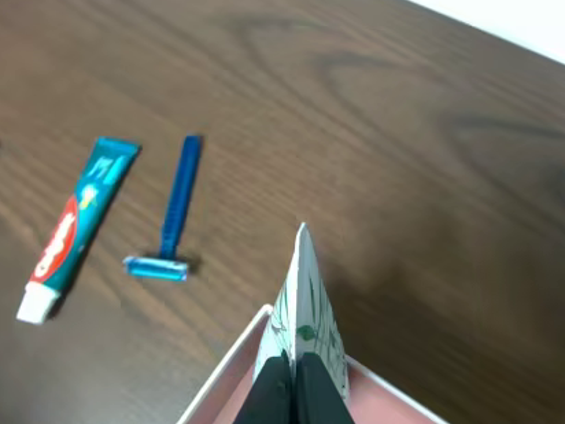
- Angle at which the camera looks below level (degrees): 68
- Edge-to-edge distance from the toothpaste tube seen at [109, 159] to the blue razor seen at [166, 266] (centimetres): 3.2
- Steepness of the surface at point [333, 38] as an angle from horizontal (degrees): 0
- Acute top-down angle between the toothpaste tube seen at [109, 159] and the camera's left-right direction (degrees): 72
